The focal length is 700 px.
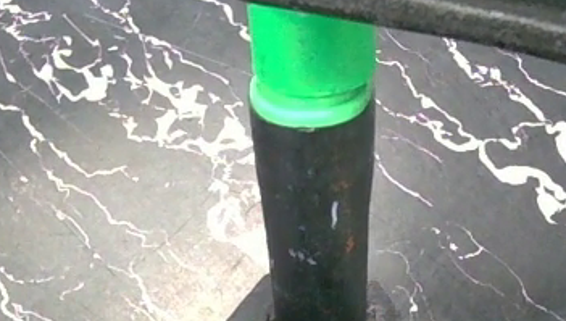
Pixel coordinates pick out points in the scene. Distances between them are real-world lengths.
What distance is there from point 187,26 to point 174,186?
104 millimetres

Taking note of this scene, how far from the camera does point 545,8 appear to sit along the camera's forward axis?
67 millimetres

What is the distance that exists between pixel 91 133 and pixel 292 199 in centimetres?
33.1

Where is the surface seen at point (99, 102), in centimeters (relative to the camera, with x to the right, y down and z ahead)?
(-10.4, -3.3, 41.2)

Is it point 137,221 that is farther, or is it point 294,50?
point 137,221

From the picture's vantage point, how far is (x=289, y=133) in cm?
8.7

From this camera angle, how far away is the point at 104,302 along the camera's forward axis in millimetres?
368

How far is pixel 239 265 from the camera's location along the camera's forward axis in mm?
383

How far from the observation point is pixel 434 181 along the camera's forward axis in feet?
1.358

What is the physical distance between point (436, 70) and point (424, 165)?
67 mm

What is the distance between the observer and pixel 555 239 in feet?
1.337

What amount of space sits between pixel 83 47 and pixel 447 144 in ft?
0.739

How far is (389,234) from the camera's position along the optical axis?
398mm

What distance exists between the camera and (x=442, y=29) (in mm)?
70

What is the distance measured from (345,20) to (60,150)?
0.351 metres

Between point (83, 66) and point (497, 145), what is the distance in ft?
0.832

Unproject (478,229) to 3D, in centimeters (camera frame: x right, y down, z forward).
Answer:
(11.6, 4.1, 40.5)

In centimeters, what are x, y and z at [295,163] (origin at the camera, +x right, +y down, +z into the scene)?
(0.2, 0.1, 8.9)

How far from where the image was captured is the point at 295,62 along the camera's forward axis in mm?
81
